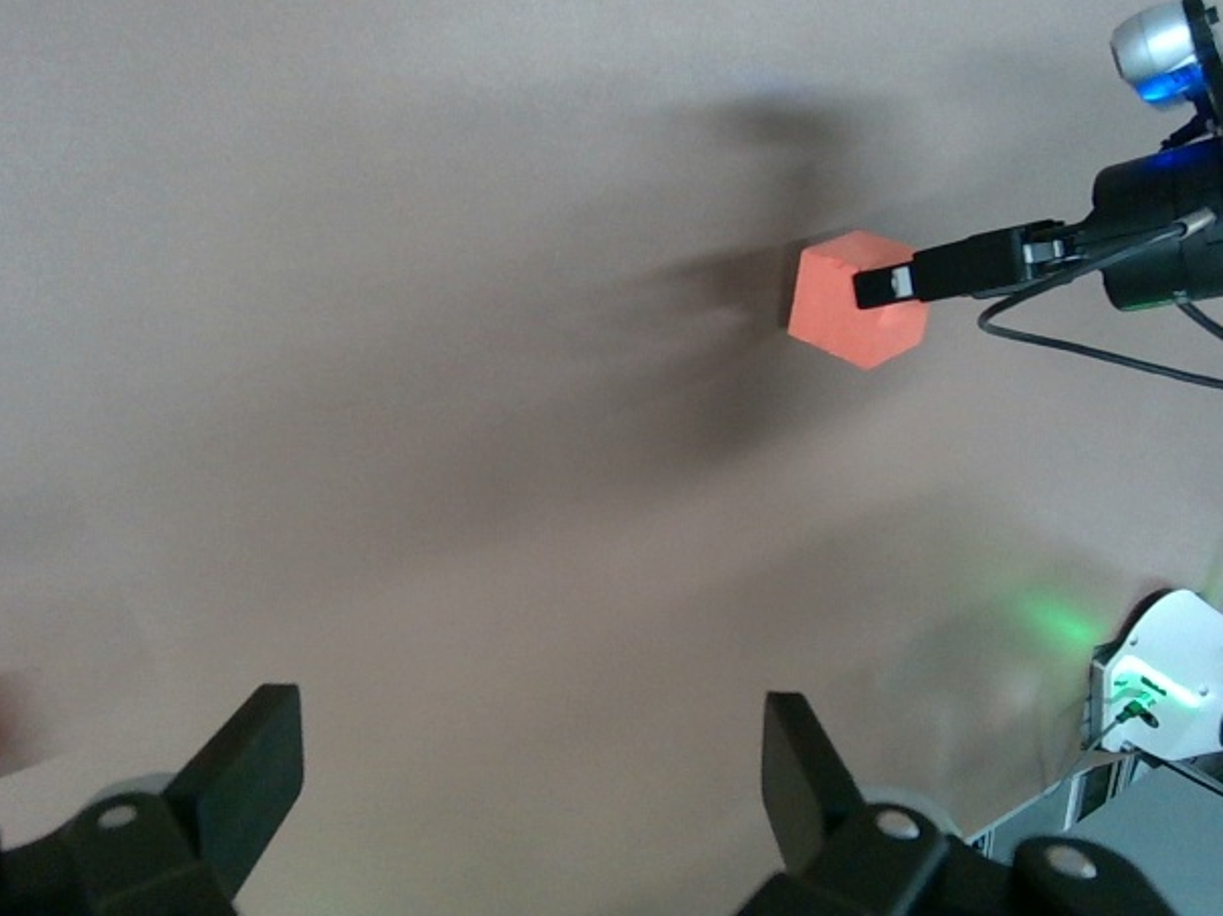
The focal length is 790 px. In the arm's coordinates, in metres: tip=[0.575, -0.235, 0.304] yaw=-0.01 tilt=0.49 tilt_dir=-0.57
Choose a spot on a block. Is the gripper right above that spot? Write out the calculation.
Block: pixel (866, 338)
Going straight down, the gripper lands at: (331, 387)
Offset right in the image ≈ 0.307 m
Offset up in the image ≈ 0.008 m
Image right, in the arm's axes = (cos(yaw), sin(yaw)) = (cos(-0.01), sin(-0.01)) = (1.000, -0.010)
Image up, in the arm's axes = (-sin(yaw), cos(yaw)) = (0.010, 1.000)
Move = offset right · image right + offset up · image up = 0.307 · (1.000, -0.010) + 0.008 · (0.010, 1.000) = (0.307, 0.005) m
Target = tip + move = (0.575, -0.235) + (0.307, 0.005) = (0.882, -0.230) m
Length of the move = √(0.307² + 0.005²) = 0.307 m
Lined up (within 0.02 m)? 0.307 ≥ 0.02, so no
